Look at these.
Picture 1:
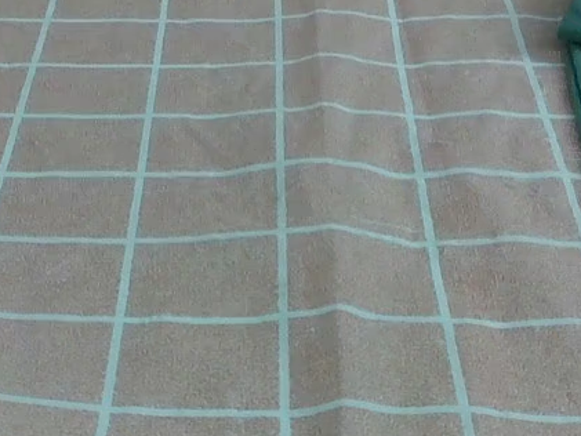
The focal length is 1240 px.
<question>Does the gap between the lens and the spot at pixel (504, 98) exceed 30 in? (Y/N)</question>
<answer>N</answer>
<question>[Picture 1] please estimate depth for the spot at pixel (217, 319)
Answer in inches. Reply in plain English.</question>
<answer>The depth of the spot at pixel (217, 319) is 14.0 in.</answer>
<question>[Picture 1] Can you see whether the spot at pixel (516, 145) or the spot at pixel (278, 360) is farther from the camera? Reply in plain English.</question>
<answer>Of the spot at pixel (516, 145) and the spot at pixel (278, 360), the camera is farther from the spot at pixel (516, 145).</answer>
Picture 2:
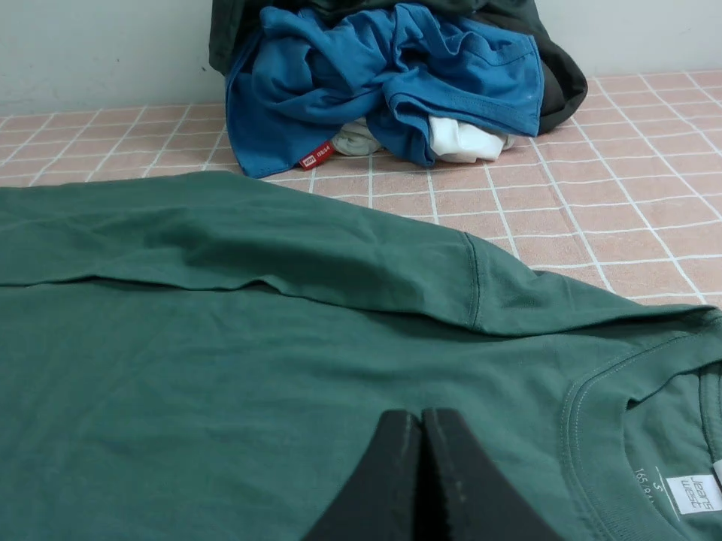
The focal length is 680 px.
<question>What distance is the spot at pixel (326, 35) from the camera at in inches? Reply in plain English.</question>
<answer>Looking through the camera, the spot at pixel (326, 35) is about 21.3 in away.</answer>
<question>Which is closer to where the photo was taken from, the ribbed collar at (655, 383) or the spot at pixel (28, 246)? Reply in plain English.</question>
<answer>Between the ribbed collar at (655, 383) and the spot at pixel (28, 246), the lens is nearest to the ribbed collar at (655, 383).</answer>
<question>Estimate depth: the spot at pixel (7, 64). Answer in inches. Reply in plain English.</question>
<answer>The z-distance from the camera to the spot at pixel (7, 64) is 29.5 in.</answer>
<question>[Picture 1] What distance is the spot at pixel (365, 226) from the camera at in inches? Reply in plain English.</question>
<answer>The distance between the lens and the spot at pixel (365, 226) is 15.7 in.</answer>
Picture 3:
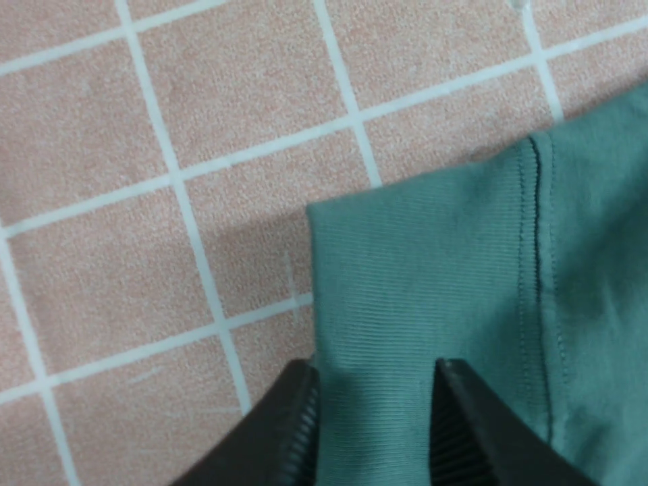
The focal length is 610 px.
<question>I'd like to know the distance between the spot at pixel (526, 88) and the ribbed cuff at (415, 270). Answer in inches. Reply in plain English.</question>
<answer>From the spot at pixel (526, 88) to the ribbed cuff at (415, 270) it is 2.1 in.</answer>
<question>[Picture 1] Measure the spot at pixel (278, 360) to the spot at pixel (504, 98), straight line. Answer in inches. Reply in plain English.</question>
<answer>The direct distance between the spot at pixel (278, 360) and the spot at pixel (504, 98) works out to 6.8 in.</answer>
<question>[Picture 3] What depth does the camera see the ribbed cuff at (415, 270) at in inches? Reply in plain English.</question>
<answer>Relative to the camera, the ribbed cuff at (415, 270) sits at a depth of 5.2 in.</answer>
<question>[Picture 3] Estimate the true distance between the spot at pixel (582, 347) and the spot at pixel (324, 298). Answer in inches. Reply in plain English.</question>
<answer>The estimated distance from the spot at pixel (324, 298) to the spot at pixel (582, 347) is 2.3 in.</answer>
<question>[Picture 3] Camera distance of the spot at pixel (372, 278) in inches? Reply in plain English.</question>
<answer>The depth of the spot at pixel (372, 278) is 5.2 in.</answer>
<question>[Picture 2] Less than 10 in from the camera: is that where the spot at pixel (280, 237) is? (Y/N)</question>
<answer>N</answer>
